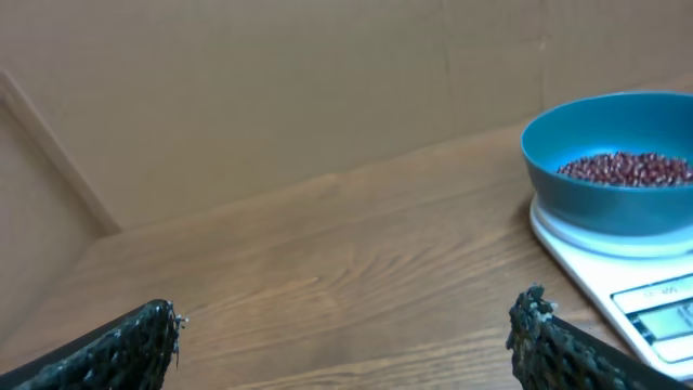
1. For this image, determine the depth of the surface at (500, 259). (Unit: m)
around 0.360 metres
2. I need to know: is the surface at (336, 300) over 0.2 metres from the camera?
yes
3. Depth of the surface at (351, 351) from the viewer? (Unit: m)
around 0.322 metres
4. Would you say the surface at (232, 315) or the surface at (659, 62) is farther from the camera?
the surface at (659, 62)
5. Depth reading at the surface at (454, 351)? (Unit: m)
around 0.295 metres
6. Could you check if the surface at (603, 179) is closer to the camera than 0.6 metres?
yes
